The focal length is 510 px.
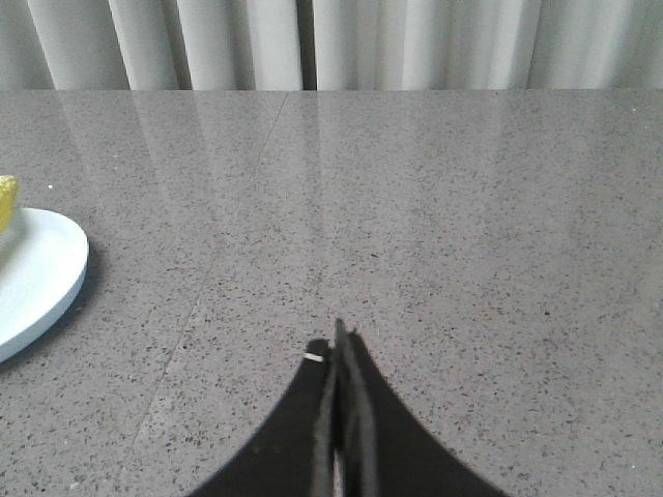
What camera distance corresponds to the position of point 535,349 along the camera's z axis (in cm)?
31.1

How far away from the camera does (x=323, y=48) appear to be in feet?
2.22

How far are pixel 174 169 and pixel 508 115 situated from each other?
384mm

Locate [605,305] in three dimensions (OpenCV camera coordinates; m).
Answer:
(0.183, 0.046, 0.339)

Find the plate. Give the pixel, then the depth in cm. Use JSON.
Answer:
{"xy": [37, 273], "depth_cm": 37.9}

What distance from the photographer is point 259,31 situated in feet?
2.20

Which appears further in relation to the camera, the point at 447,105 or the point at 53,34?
the point at 53,34

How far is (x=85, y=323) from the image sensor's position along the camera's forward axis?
34.3 centimetres

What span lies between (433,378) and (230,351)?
0.406 ft

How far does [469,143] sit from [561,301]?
9.75 inches

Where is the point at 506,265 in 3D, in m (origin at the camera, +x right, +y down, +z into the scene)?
(0.131, 0.021, 0.377)

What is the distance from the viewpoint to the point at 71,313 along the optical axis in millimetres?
352

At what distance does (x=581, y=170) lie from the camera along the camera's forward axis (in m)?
0.49

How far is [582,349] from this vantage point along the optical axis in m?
0.31

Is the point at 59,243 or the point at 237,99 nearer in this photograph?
the point at 59,243

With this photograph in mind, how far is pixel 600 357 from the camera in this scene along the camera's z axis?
304 mm

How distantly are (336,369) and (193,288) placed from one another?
0.29 meters

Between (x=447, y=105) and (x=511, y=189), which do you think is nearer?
(x=511, y=189)
